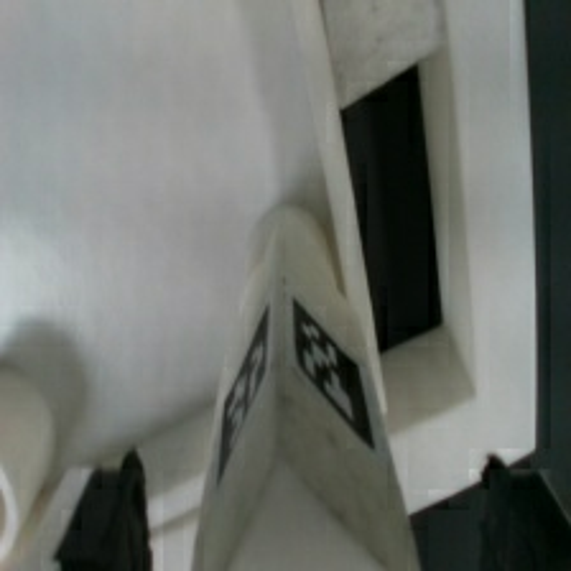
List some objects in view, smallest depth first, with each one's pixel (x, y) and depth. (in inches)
- white post with markers: [299, 393]; 3.0 in
- white plastic tube: [26, 424]; 5.9 in

